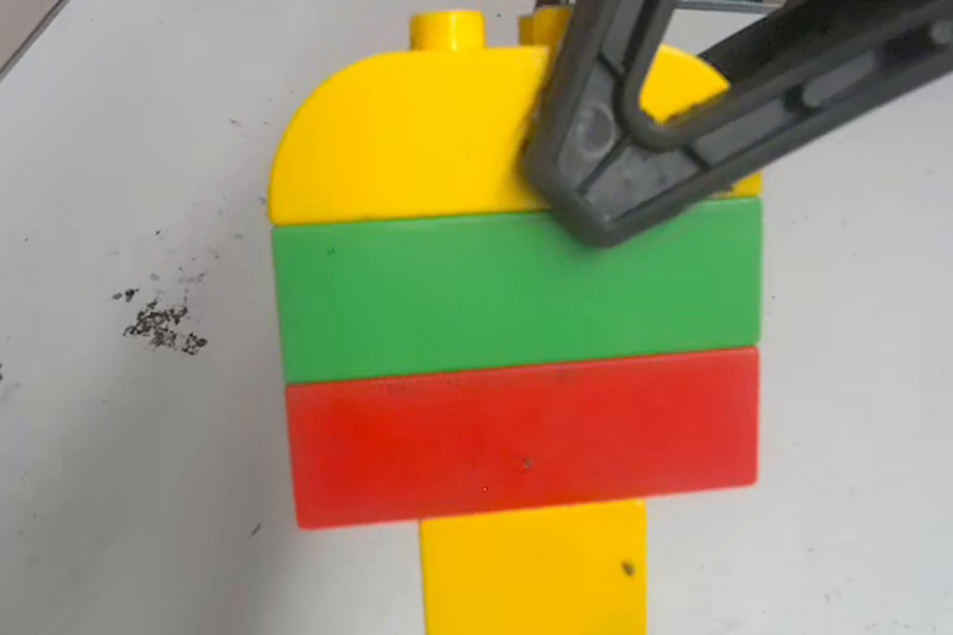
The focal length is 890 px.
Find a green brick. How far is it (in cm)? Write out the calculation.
Location: (408, 297)
Endpoints: (278, 305), (760, 275)
Apparent span = sqrt((760 - 278)**2 + (305 - 275)**2) = 483 px
True span ~ 6.2 cm
Depth = focal length * true span / apparent span = 890 * 6.2 / 483 = 11.4 cm
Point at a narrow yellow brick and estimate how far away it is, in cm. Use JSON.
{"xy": [540, 576], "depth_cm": 12.2}
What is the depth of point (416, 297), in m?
0.110
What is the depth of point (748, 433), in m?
0.119
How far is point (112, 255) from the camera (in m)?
0.498
